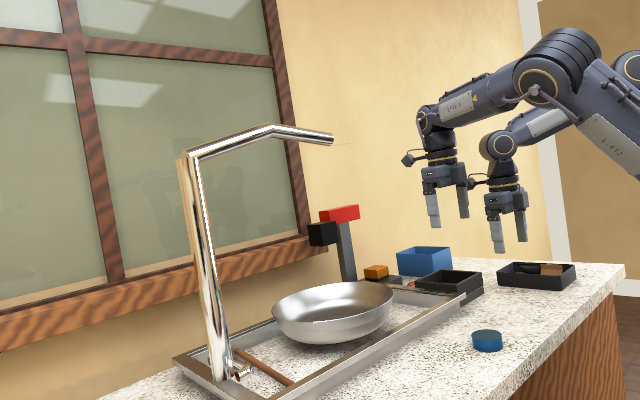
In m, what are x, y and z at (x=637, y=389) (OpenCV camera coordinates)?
(1.627, 0.971, 2.055)

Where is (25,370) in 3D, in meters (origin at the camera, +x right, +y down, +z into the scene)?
(-0.653, 0.378, 0.889)

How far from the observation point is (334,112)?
1.554 metres

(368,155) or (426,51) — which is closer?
(368,155)

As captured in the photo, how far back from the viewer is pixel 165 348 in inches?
42.72

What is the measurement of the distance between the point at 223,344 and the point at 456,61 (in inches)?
77.21

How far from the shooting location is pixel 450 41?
84.36 inches

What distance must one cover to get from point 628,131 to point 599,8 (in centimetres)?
395.0

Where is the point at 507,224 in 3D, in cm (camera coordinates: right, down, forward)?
(112.8, 14.7, 241.3)

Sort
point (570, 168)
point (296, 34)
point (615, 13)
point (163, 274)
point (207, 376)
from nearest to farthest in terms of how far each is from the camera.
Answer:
1. point (207, 376)
2. point (163, 274)
3. point (296, 34)
4. point (615, 13)
5. point (570, 168)

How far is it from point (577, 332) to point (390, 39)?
136.1 centimetres

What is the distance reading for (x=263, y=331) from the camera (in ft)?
3.507

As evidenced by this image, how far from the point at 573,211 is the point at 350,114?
10.883 ft

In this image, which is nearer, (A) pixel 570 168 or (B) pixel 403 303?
(B) pixel 403 303

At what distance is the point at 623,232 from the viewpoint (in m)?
3.630

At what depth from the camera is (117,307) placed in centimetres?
93.5

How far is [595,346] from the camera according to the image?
1139 millimetres

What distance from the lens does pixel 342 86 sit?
5.226 ft

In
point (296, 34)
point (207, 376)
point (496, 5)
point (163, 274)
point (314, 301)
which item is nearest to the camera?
point (207, 376)

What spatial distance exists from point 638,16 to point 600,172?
1324 millimetres

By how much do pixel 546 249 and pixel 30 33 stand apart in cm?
297.2

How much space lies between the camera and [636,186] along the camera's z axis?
3511 mm

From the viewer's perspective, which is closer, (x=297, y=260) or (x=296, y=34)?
(x=297, y=260)
